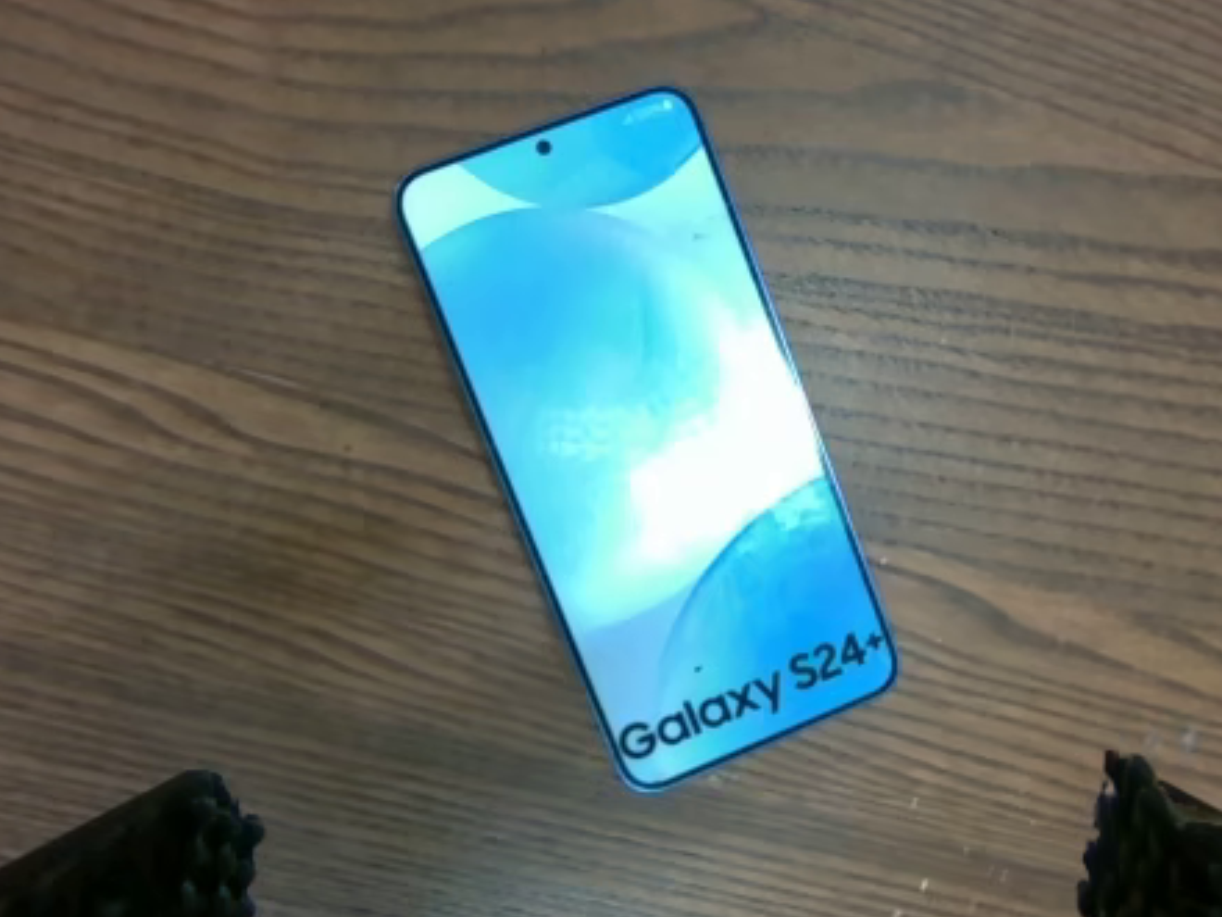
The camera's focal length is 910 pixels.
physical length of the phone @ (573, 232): 15.6 cm.
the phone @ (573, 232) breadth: 7.4 cm.
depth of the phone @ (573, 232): 21.1 cm.
